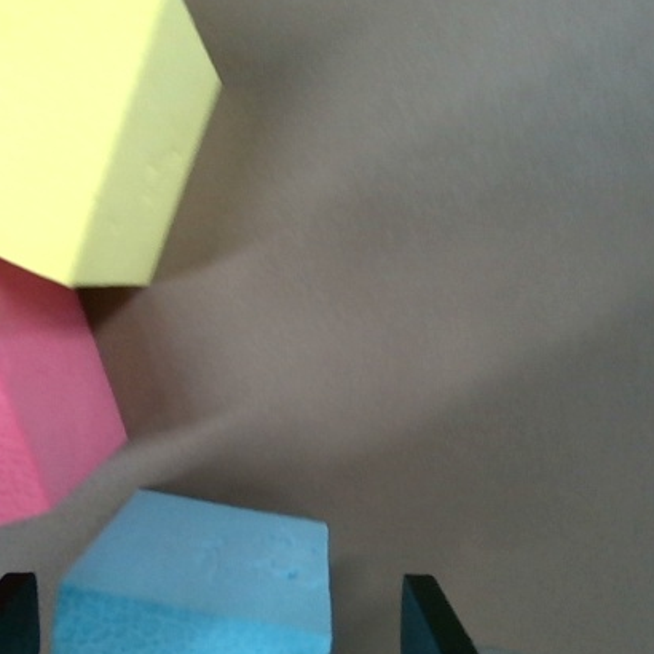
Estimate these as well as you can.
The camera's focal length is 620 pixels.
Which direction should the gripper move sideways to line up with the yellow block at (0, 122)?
left
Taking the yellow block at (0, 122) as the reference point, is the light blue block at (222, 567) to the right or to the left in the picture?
right
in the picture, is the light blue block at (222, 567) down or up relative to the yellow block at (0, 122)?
down
